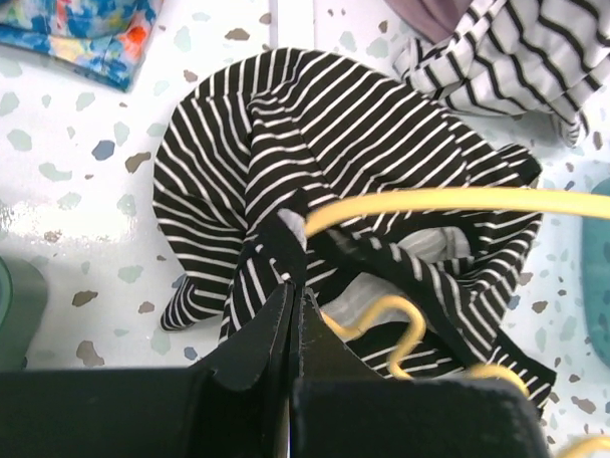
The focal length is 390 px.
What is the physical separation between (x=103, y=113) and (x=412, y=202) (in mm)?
228

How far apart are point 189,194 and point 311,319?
0.15 m

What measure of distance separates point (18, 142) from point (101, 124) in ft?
0.17

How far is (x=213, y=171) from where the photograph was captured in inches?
9.48

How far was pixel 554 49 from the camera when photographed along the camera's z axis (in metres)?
0.27

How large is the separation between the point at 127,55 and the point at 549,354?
16.81 inches

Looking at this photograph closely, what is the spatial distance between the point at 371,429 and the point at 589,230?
0.43 m

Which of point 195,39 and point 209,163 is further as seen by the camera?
point 195,39

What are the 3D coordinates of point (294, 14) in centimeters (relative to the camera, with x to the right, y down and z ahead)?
(-0.8, -16.5, 30.0)

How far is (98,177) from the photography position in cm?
26.5

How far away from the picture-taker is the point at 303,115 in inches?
9.39

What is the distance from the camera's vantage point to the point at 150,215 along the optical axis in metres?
0.27

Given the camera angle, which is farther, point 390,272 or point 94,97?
point 94,97

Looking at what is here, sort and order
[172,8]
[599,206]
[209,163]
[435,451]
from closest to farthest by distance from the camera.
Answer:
[435,451], [599,206], [209,163], [172,8]

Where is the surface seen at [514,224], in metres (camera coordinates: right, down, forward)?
(0.135, -0.003, 0.247)

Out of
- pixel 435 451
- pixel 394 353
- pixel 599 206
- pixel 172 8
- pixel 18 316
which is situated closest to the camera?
pixel 435 451

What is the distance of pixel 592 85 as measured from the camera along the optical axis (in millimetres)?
268

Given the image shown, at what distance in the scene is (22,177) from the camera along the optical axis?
9.95 inches

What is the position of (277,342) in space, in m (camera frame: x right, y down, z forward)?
(-0.006, 0.027, 0.091)

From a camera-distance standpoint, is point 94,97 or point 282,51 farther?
point 94,97

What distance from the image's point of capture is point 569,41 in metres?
0.26

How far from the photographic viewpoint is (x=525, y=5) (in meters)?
0.27

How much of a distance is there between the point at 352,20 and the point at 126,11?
181 millimetres
